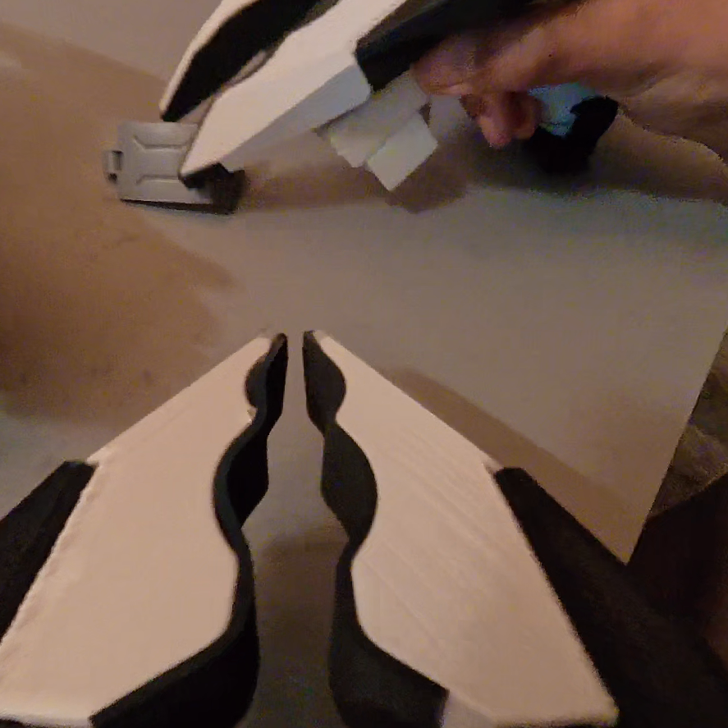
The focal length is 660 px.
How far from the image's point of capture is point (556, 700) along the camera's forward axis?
0.065 meters

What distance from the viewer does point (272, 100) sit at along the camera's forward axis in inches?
7.55

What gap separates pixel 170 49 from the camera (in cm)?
26.6

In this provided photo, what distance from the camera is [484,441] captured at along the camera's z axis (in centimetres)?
20.8

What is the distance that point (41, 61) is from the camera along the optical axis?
24.4 cm

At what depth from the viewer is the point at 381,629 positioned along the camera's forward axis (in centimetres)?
7.1

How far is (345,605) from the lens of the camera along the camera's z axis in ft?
0.243

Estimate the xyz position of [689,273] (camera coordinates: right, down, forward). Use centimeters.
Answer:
(12.5, -3.3, 27.6)

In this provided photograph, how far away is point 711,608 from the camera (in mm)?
200

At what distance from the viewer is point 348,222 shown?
24.3cm
